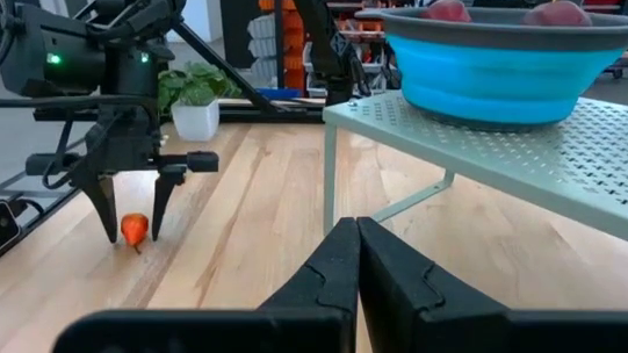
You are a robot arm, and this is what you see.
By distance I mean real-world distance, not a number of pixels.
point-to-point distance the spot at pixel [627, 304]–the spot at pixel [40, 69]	556 millimetres
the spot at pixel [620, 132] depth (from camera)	289 millimetres
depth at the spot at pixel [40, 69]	317 millimetres
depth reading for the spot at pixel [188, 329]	35 millimetres
